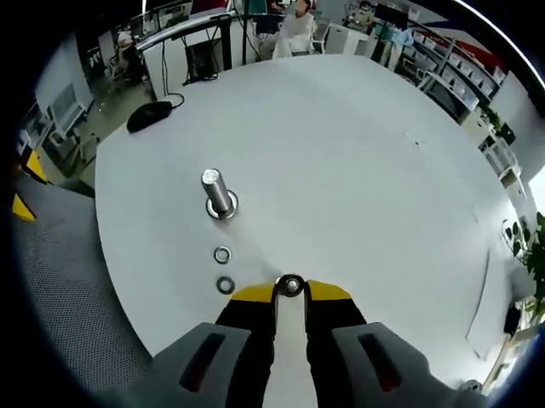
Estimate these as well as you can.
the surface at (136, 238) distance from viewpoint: 17.0 cm
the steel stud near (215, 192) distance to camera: 14.9 cm
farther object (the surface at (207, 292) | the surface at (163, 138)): the surface at (163, 138)
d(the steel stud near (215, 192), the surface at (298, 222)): 9.7 cm
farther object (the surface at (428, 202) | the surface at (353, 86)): the surface at (353, 86)
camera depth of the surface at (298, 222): 20.0 cm
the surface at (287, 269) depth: 17.5 cm
